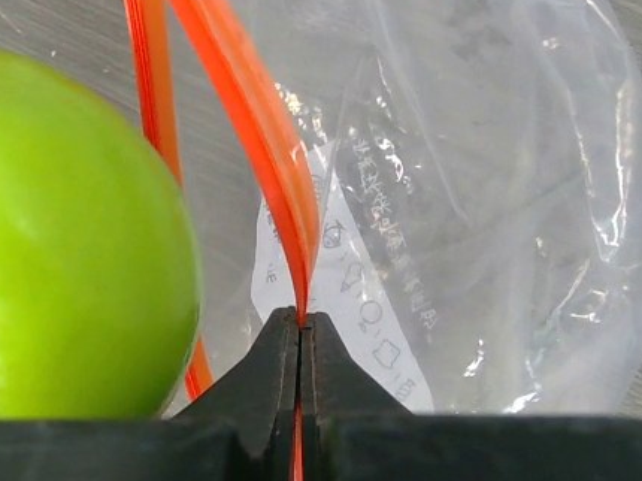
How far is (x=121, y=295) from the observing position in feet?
0.280

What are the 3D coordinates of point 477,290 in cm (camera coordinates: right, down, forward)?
(8.6, 2.8, 32.4)

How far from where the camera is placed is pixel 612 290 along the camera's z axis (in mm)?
316

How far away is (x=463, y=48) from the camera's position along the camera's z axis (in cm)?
33.7

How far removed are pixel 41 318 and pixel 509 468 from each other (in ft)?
0.209

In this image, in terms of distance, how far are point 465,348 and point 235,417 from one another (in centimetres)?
26.0

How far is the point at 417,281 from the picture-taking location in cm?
32.8

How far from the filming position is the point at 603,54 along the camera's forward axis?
0.328m

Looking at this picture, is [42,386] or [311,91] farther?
[311,91]

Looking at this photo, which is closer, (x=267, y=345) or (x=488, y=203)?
(x=267, y=345)

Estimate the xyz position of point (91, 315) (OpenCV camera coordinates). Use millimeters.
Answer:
(-32, 11, 81)

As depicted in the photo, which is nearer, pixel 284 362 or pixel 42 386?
pixel 42 386

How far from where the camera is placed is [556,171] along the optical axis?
325 mm

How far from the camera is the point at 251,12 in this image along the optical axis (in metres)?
0.349

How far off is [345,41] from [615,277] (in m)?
0.200

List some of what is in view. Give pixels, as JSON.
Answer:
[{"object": "zipper", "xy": [220, 67]}]

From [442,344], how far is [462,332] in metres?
0.012

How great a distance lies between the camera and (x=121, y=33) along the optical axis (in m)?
0.356
